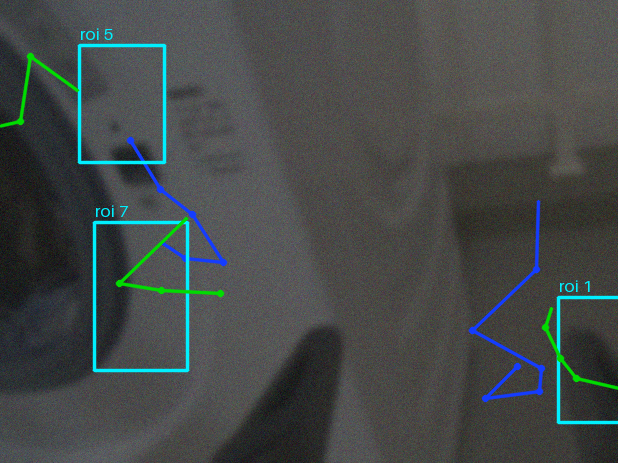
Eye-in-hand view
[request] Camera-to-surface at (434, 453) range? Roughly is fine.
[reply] About 18 inches
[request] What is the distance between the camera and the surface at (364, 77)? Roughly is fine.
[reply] About 15 inches
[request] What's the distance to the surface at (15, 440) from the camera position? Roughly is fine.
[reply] About 20 inches
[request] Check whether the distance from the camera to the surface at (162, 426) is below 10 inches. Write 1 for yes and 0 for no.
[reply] 0
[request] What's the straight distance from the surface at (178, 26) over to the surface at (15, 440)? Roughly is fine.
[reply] About 16 inches
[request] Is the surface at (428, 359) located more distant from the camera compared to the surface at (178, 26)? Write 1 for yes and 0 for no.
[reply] 1
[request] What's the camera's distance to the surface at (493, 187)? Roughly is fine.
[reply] About 39 inches
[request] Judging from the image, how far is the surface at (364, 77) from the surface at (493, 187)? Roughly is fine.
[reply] About 26 inches
